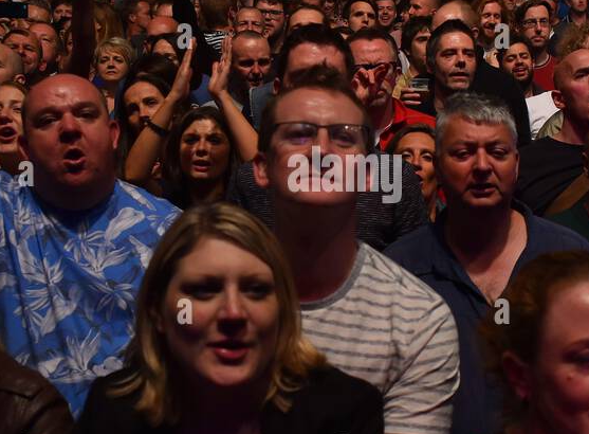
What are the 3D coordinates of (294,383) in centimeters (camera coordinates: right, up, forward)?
(0, -29, 161)

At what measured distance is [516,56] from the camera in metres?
4.46

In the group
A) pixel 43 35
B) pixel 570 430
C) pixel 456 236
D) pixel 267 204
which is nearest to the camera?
pixel 570 430

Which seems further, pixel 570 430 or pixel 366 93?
pixel 366 93

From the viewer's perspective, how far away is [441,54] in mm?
3561

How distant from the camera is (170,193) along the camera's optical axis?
10.6 ft

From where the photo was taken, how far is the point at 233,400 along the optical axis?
5.25 feet

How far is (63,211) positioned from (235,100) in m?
1.93

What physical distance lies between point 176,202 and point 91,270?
99cm

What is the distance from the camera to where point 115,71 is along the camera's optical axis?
4.32 metres

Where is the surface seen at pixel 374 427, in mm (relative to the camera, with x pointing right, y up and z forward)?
(143, -370, 1616)

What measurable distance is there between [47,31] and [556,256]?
3643 millimetres

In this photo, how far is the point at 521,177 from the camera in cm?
305

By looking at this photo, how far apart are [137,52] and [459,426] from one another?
150 inches

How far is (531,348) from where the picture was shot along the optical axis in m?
1.46

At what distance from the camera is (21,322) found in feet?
7.07

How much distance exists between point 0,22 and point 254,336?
284 cm

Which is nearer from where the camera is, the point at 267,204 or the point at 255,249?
the point at 255,249

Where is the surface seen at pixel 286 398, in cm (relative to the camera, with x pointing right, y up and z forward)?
(-1, -31, 159)

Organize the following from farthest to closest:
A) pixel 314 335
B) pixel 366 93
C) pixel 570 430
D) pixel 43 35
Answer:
pixel 43 35
pixel 366 93
pixel 314 335
pixel 570 430

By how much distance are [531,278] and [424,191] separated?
1456 mm

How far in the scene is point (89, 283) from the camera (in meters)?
2.20

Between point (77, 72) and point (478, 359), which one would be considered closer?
point (478, 359)
